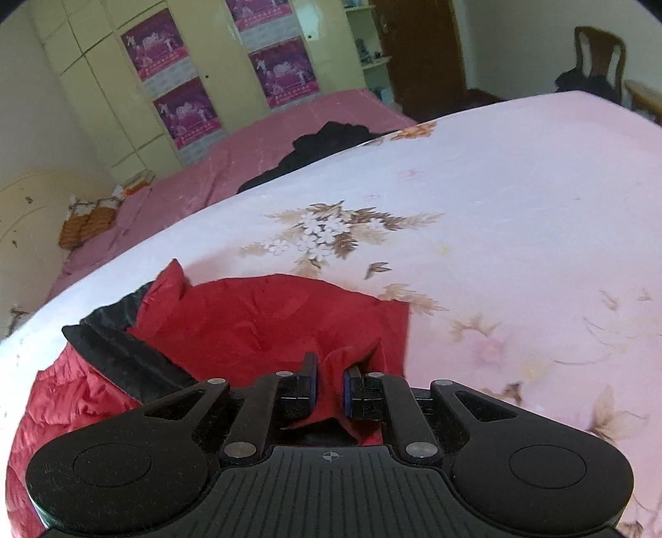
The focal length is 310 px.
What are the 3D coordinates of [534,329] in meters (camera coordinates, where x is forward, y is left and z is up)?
(0.189, -0.146, -0.031)

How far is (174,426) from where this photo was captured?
0.061 metres

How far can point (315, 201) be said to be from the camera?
1.211 ft

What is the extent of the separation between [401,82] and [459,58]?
2.351 ft

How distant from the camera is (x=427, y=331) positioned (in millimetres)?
219

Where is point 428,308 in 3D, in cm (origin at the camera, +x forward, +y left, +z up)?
(23.0, -7.3, -1.7)

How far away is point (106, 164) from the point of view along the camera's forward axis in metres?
1.778

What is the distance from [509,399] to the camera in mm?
167

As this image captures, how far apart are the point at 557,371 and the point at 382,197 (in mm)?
255

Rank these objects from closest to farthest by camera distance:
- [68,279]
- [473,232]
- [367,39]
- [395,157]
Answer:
[473,232], [395,157], [68,279], [367,39]

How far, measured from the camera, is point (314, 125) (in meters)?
1.255

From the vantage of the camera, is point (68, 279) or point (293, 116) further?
point (293, 116)

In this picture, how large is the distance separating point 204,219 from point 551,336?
44.5 centimetres

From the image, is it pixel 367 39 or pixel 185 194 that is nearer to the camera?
pixel 185 194

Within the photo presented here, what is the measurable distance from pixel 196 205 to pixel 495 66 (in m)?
2.723

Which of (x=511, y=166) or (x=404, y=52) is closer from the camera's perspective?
(x=511, y=166)

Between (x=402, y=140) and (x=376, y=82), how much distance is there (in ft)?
7.690

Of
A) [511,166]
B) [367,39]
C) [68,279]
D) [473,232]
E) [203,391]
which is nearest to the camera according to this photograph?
[203,391]

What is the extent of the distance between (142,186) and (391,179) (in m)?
2.121

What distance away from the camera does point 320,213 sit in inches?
13.83

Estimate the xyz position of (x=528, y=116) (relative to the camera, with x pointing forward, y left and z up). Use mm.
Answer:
(393, -335, 292)

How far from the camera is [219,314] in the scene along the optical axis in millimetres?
266

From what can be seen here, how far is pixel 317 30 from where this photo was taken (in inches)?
61.88
